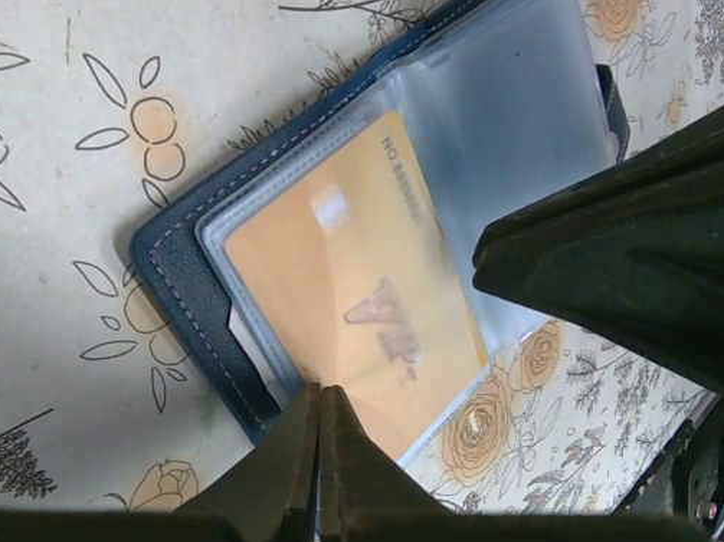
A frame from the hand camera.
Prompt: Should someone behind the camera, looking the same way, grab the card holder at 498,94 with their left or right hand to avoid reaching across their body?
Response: right

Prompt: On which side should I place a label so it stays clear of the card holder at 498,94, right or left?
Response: left

